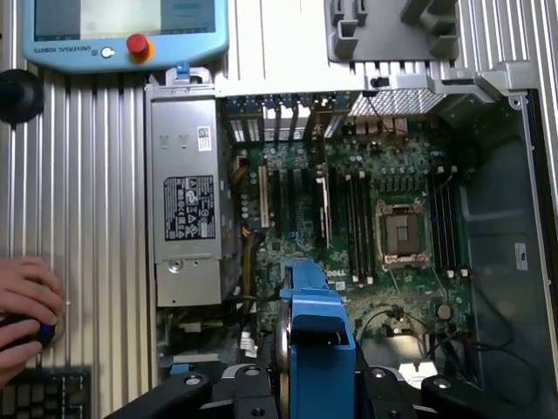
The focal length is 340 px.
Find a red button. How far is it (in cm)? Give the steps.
Position in the image: (138, 44)
Edge pixels: (129, 51), (148, 42)
Apparent size = √((148 − 129)² + (51 − 42)²) = 21 px
True size ≈ 3.0 cm
Distance from the camera = focal length × true size ÷ apparent size = 340 × 3.0 ÷ 21 = 48.6 cm
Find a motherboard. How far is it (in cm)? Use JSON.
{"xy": [363, 202], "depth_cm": 49.4}
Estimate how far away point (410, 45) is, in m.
0.536
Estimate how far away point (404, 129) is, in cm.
48.0
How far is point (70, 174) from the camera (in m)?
0.517
